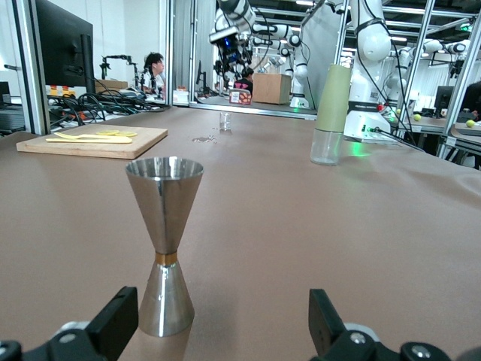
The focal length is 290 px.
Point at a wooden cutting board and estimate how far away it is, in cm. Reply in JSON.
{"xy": [147, 137], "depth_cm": 77.4}
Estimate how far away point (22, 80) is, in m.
0.680
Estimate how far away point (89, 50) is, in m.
1.348
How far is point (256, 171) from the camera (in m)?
0.606
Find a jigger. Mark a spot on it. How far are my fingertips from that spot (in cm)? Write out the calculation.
Where the fingertips would meet: at (224, 293), depth: about 16.4 cm
Jigger: at (164, 183), depth: about 15.7 cm
Forward = object depth - fingertip depth = 15.7 - 16.4 = -0.7 cm
Right of the fingertips: about -3.2 cm
Down from the fingertips: about -6.2 cm
Total distance = sqrt(forward^2 + right^2 + down^2) = sqrt((-0.7)^2 + (-3.2)^2 + (-6.2)^2) = 7.0 cm
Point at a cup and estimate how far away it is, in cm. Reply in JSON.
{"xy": [224, 119], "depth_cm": 123.3}
